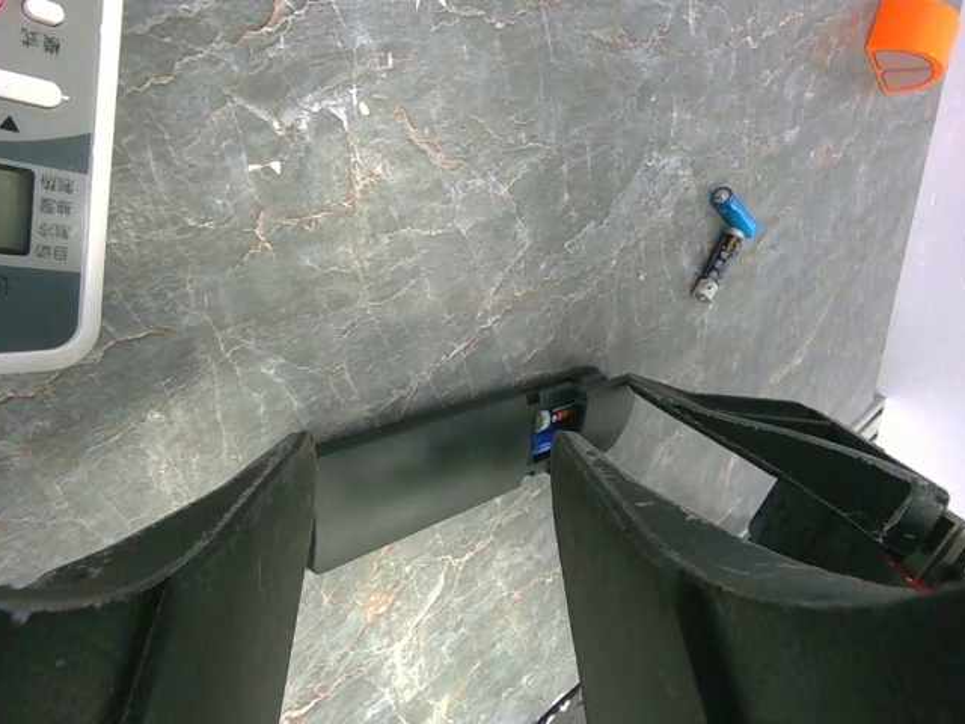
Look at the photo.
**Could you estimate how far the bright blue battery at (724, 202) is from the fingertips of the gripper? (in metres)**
Approximately 0.242 m.

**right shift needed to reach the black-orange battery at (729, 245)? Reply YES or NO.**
YES

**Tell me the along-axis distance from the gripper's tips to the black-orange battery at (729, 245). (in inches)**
Close to 7.0 in.

